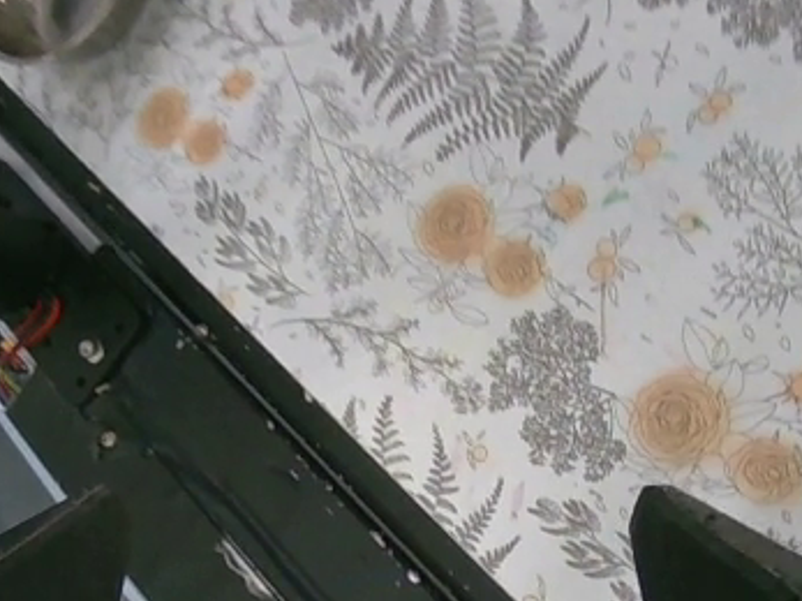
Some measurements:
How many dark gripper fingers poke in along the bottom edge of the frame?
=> Two, one in each corner.
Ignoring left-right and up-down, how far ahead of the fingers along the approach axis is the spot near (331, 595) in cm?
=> About 13.1 cm along the axis.
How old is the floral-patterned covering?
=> The photo can't show how old the covering is.
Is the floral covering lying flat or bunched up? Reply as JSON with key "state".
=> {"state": "flat"}
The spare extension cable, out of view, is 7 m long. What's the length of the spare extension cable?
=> The spare extension cable is 7 m long.
